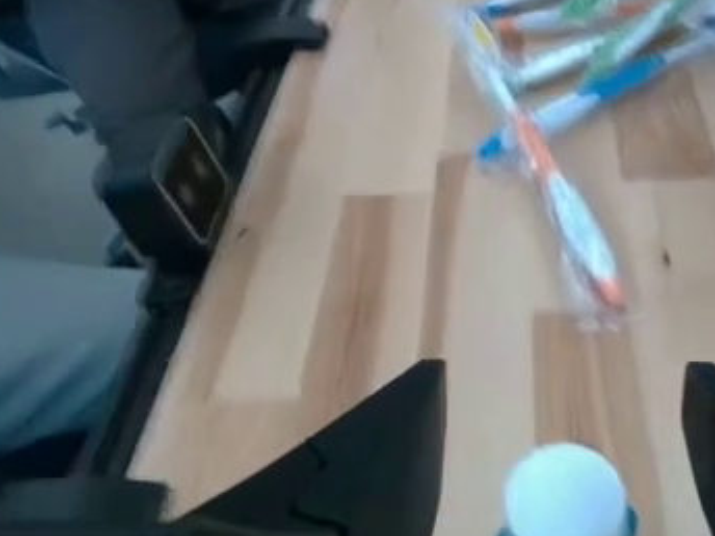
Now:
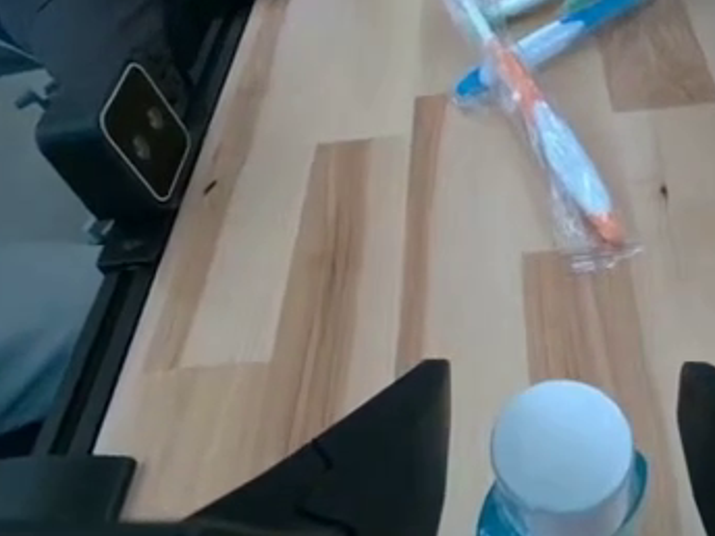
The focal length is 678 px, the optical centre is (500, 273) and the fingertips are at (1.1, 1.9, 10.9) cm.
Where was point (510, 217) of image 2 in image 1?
[523, 276]
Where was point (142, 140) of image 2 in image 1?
[187, 186]
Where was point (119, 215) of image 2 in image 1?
[161, 254]
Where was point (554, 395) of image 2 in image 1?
[557, 453]
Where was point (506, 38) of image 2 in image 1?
[526, 106]
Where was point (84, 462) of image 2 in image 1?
[119, 486]
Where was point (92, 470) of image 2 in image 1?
[127, 495]
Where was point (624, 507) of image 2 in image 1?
out of view
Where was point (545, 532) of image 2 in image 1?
out of view
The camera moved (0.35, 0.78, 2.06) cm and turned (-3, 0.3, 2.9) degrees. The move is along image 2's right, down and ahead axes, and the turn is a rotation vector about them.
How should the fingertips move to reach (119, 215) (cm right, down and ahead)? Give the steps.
In image 1: (161, 254)
Lens distortion: small
Corrected for the turn = (161, 254) rotated by (3, -0.3, -2.9) degrees = (154, 236)
Parallax in x = 154 - 119 = 35 px
Pixels from centre = 154 - 500 = -346 px
Depth = (focal length * move right - pixels from centre * move ahead) / parallax = (678 * 0.35 - (-346) * 2.06) / 35 = (237.3 - (-712.76)) / 35 = 950.06 / 35 = 27.1 cm
Right of the camera: about -15.4 cm
Down from the camera: about -2.3 cm
Offset = (right, down, depth) - fingertips = (-15.4, -2.3, 27.1) - (1.1, 1.9, 10.9) = (-16.5, -4.2, 16.2) cm
If I closed now, would that point be between the fingertips? no
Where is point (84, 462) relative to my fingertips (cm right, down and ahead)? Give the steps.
In image 1: (119, 486)
Lens distortion: small
Corrected for the turn = (119, 486) rotated by (3, -0.3, -2.9) degrees = (131, 467)
Parallax in x = 131 - 84 = 47 px
Pixels from centre = 131 - 500 = -369 px
Depth = (focal length * move right - pixels from centre * move ahead) / parallax = (678 * 0.35 - (-369) * 2.06) / 47 = (237.3 - (-760.14)) / 47 = 997.44 / 47 = 21.2 cm
Right of the camera: about -13.2 cm
Down from the camera: about 6.0 cm
Offset = (right, down, depth) - fingertips = (-13.2, 6.0, 21.2) - (1.1, 1.9, 10.9) = (-14.3, 4.1, 10.3) cm
If I closed now, would that point be between the fingertips? no
